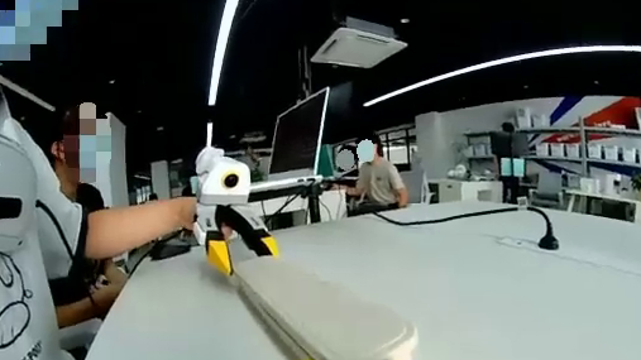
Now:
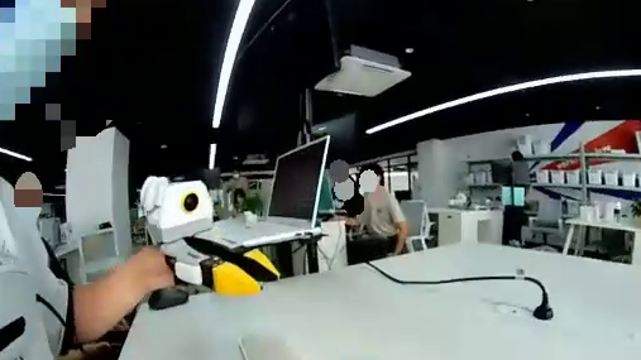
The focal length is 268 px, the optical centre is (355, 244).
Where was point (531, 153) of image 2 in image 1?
[530, 126]
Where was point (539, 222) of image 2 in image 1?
[539, 195]
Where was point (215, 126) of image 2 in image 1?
[211, 103]
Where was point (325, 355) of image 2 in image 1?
[330, 276]
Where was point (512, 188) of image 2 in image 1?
[512, 159]
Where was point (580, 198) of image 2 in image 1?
[581, 172]
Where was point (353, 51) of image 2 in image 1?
[348, 22]
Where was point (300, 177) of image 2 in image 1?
[300, 131]
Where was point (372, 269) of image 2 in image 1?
[374, 217]
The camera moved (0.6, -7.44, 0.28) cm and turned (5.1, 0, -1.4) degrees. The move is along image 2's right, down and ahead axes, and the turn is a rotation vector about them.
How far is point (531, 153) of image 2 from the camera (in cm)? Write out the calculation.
Match in image 1: (530, 126)
Lens distortion: too large to triangulate
Estimated depth ≈ 382.1 cm
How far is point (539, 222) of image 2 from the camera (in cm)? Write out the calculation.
Match in image 1: (539, 195)
Lens distortion: too large to triangulate
Estimated depth ≈ 369.9 cm
